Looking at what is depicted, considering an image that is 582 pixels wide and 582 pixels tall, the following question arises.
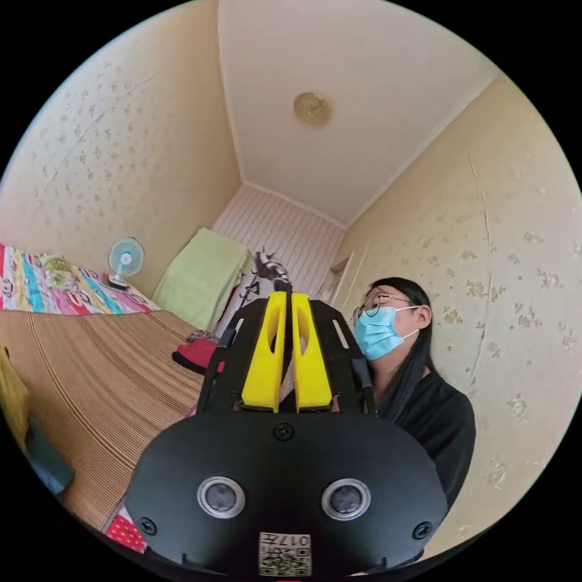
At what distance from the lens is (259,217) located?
3.312 m

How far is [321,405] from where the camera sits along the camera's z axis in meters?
0.059

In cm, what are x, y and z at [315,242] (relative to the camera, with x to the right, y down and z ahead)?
(51.0, -100.4, 347.8)

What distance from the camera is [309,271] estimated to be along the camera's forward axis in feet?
11.101

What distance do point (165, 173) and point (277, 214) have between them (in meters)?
2.309

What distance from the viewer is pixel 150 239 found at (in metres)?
1.754

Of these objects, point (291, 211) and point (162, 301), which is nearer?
point (162, 301)

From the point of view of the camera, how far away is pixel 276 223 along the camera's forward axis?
3367 mm

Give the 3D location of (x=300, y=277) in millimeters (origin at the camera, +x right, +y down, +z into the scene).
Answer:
(183, -255, 3336)

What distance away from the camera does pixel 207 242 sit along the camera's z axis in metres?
2.689

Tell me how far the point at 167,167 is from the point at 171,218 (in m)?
0.726

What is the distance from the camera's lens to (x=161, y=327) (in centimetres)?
112.8

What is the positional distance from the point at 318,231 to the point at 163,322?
3.210m

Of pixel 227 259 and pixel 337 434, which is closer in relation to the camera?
pixel 337 434

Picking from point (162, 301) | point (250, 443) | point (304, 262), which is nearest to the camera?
point (250, 443)

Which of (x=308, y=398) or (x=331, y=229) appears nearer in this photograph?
(x=308, y=398)

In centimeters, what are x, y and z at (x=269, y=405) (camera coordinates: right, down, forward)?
(-0.8, 4.4, 5.8)

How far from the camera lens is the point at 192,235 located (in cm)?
266.4

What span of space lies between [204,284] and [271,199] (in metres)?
2.247

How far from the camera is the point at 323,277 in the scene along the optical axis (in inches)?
134.62

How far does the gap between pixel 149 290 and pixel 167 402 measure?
235.9 centimetres

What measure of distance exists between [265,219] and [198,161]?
1.744 m

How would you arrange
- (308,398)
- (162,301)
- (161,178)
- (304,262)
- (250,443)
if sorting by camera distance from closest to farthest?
(250,443) < (308,398) < (161,178) < (162,301) < (304,262)
